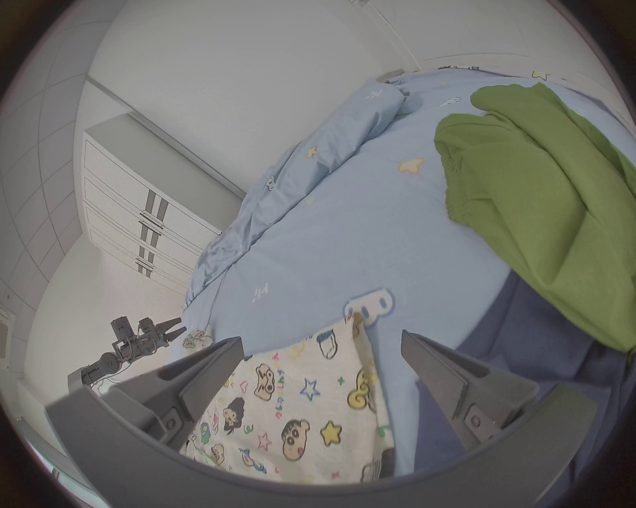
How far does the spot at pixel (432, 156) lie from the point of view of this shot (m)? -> 0.184
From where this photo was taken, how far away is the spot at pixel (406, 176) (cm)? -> 20.3
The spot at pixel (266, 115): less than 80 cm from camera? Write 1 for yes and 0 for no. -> 0
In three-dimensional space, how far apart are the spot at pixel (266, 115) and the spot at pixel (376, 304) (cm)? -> 147.2
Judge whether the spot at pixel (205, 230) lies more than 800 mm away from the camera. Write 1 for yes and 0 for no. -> 1
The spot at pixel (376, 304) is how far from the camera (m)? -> 0.152
